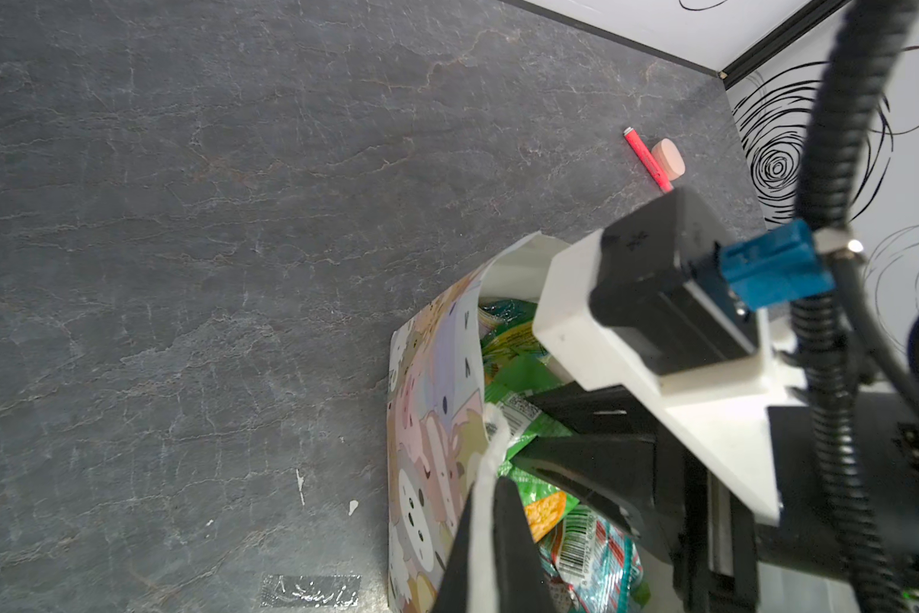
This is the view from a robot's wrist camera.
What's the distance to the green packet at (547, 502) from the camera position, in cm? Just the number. 19.5
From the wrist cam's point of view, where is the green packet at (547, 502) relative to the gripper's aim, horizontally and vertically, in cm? right by 2.6; down by 9.6
